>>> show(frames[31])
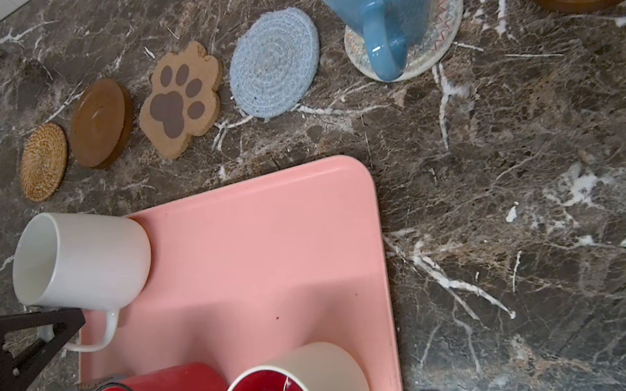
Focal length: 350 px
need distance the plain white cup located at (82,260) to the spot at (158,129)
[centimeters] 15.8
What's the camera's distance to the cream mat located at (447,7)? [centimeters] 28.3
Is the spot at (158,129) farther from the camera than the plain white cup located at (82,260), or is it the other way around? spot at (158,129)
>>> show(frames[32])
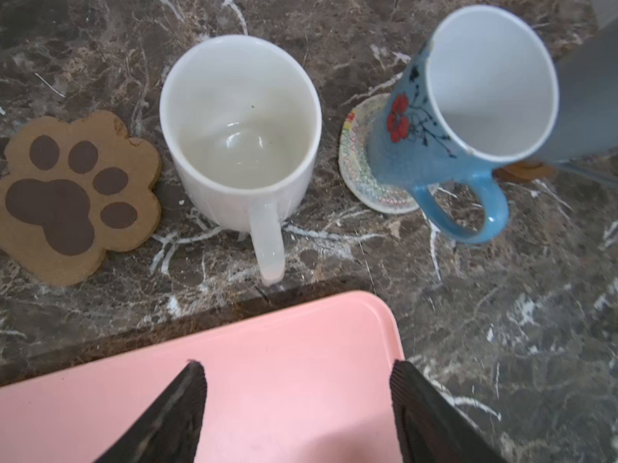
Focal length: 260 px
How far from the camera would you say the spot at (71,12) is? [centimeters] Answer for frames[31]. 58.0
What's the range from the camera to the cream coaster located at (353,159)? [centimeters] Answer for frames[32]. 23.6
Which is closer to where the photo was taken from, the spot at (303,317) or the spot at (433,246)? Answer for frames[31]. spot at (433,246)
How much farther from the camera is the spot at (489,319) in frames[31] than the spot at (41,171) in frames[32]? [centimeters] 5.6
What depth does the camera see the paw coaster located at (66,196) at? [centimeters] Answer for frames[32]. 18.5
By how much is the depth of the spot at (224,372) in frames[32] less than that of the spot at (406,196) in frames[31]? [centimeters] 8.9
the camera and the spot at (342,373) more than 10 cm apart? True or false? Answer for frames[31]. true
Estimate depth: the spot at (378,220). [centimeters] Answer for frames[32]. 24.1
